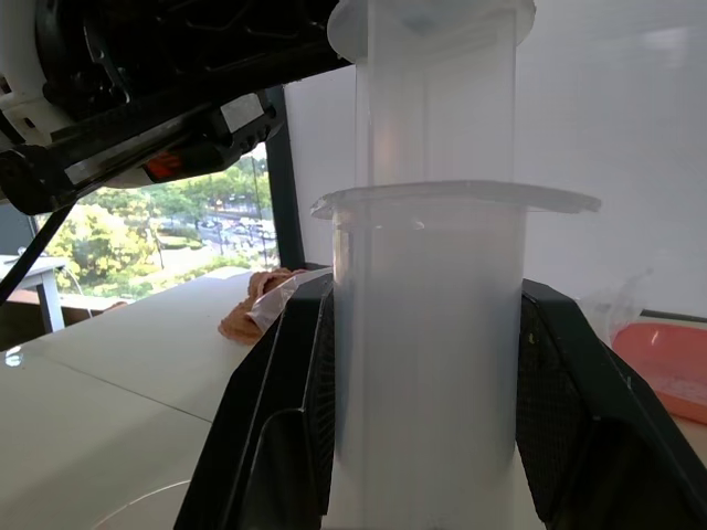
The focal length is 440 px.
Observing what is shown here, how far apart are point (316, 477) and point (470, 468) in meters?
0.03

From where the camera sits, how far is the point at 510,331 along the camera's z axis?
76 mm

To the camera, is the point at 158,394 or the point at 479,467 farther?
the point at 158,394

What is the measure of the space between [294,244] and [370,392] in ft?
2.71

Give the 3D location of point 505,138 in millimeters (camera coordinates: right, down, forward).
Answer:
(29, -23, 79)

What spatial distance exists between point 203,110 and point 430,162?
6.4 cm

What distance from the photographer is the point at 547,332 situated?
0.07 metres

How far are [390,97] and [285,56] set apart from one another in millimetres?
26

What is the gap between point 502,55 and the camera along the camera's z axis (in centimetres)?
7.9

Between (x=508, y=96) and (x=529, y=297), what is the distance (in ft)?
0.12

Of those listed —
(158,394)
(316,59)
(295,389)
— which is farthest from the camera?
(158,394)

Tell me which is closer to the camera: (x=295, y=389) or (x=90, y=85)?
(x=295, y=389)

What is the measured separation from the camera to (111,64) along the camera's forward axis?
10.4 cm

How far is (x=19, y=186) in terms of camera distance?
0.270 feet

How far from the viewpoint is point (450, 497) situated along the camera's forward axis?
78mm

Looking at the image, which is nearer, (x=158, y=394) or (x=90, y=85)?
(x=90, y=85)

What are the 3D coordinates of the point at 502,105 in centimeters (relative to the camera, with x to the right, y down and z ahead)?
(2.8, -2.9, 7.9)

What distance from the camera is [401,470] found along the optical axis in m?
0.08

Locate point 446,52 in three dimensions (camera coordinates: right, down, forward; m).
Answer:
(0.018, -0.038, 0.077)

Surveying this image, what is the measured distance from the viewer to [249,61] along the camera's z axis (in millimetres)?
91

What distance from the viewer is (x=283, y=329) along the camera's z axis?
75mm

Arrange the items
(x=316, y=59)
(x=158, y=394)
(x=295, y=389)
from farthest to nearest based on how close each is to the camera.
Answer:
(x=158, y=394) → (x=316, y=59) → (x=295, y=389)
